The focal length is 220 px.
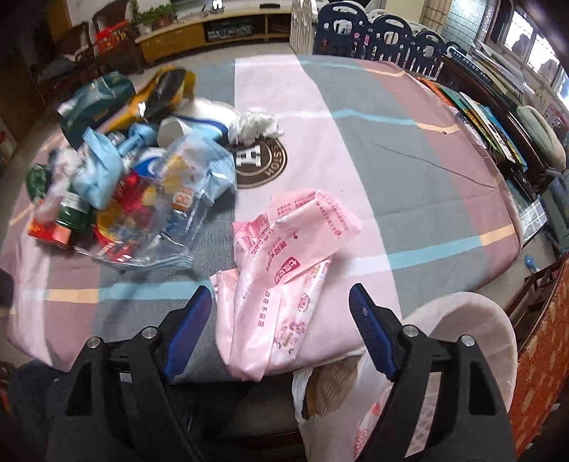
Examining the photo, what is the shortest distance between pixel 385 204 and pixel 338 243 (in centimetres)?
10.3

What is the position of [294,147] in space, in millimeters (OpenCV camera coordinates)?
(14, -94, 236)

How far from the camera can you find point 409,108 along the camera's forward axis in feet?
0.98

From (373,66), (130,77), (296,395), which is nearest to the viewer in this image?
(296,395)

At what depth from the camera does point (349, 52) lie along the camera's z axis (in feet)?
3.55

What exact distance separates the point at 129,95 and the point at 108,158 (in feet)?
0.85

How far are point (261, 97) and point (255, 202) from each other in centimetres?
19.1

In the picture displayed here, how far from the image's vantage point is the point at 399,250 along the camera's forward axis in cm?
18.5

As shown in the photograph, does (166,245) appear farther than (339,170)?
No

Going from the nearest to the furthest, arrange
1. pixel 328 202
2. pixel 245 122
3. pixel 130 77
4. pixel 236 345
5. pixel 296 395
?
pixel 236 345 < pixel 328 202 < pixel 296 395 < pixel 245 122 < pixel 130 77

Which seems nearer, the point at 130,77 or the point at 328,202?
the point at 328,202

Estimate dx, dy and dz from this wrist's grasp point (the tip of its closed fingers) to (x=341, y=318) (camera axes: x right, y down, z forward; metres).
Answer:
(0.046, 0.033, 0.030)

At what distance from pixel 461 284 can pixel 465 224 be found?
3.17 inches

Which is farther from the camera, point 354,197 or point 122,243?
point 354,197

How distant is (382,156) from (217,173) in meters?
0.19

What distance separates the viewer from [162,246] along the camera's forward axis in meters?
0.18

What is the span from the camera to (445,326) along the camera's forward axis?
0.15m

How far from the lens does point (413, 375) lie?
0.05 metres

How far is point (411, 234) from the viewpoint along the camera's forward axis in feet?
0.63

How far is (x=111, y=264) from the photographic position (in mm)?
149

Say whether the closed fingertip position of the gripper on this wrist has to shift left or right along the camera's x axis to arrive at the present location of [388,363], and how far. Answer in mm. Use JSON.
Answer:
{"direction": "right", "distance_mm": 37}

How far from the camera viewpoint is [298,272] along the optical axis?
0.14m

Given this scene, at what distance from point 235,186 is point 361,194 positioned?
12.3 cm

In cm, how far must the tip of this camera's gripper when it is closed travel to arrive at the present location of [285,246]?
2.8

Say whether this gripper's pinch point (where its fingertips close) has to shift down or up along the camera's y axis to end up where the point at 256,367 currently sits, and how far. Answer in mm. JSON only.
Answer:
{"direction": "down", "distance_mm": 42}

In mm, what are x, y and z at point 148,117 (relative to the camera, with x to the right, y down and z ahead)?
(-156, -132, 196)

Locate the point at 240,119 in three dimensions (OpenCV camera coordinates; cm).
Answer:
(-4.5, -12.2, 21.5)
